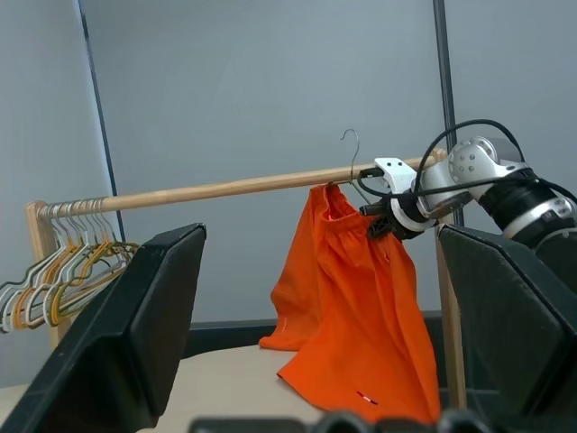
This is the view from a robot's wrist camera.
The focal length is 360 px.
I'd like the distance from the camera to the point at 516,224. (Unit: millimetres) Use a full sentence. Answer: The scene depth at the point at 516,224 is 339mm.
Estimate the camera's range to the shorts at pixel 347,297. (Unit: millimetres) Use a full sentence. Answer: The camera sees the shorts at pixel 347,297 at a depth of 577mm.
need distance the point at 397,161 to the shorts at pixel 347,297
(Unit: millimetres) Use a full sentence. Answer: The distance separating the point at 397,161 and the shorts at pixel 347,297 is roughly 229mm.
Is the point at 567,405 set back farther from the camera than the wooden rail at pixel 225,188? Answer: No
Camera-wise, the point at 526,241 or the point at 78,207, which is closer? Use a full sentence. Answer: In the depth comparison of the point at 526,241 and the point at 78,207, the closer one is the point at 526,241.
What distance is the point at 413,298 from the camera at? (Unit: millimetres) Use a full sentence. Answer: From where the picture was taken, the point at 413,298 is about 496mm away.
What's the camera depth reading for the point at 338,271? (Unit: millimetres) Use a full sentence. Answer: From the viewpoint of this photo, the point at 338,271 is 588mm away.
